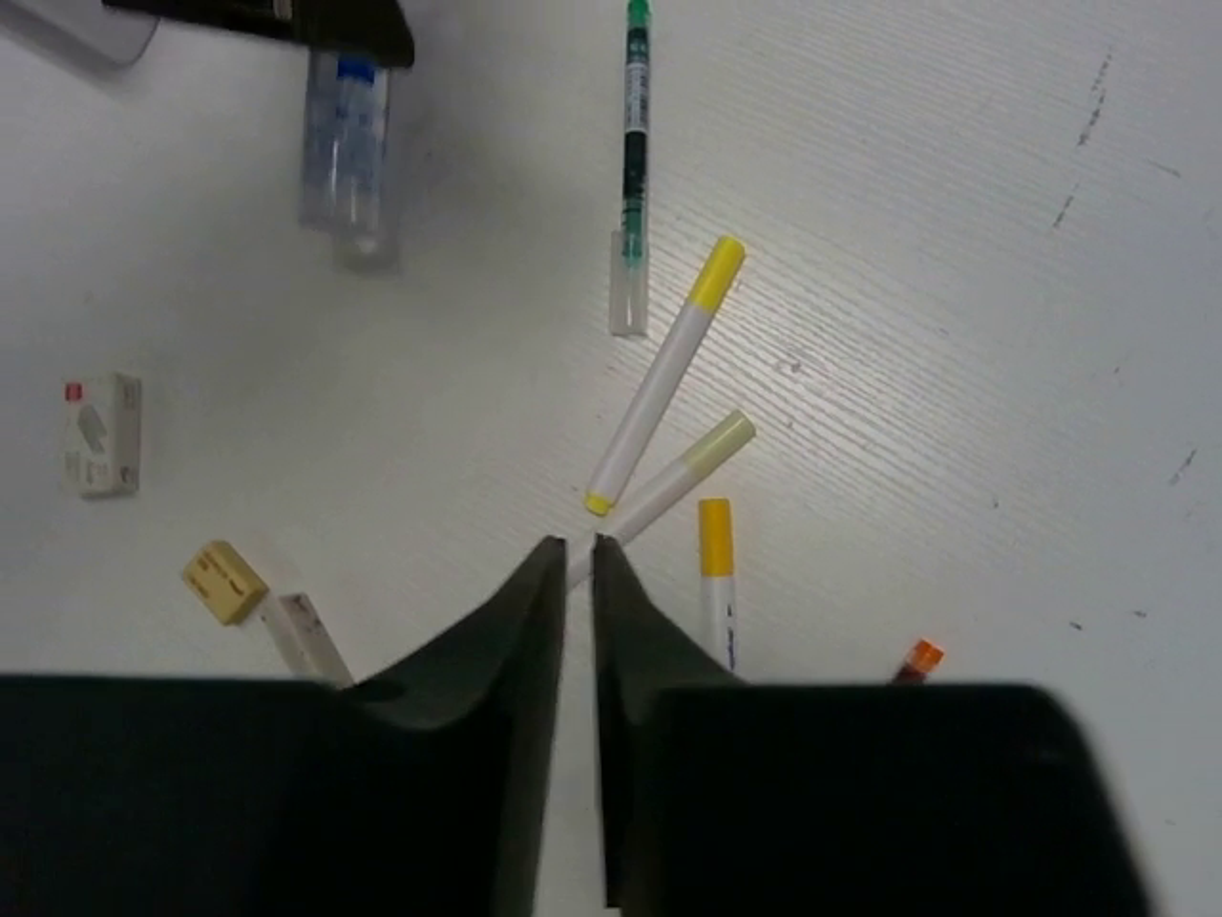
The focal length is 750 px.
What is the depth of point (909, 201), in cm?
29.2
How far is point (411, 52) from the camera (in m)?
0.291
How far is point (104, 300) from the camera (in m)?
0.364
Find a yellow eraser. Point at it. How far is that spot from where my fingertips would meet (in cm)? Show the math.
Where the fingertips would meet: pixel (579, 553), depth ≈ 14.9 cm
Yellow eraser: pixel (218, 574), depth ≈ 32.9 cm
Ahead = object depth - fingertip depth = 32.9 - 14.9 = 18.0 cm
Right of the fingertips ≈ -16.8 cm
Down from the fingertips ≈ 2.9 cm
Straight-line distance = sqrt(ahead^2 + right^2 + down^2) = sqrt(18.0^2 + (-16.8)^2 + 2.9^2) = 24.8 cm
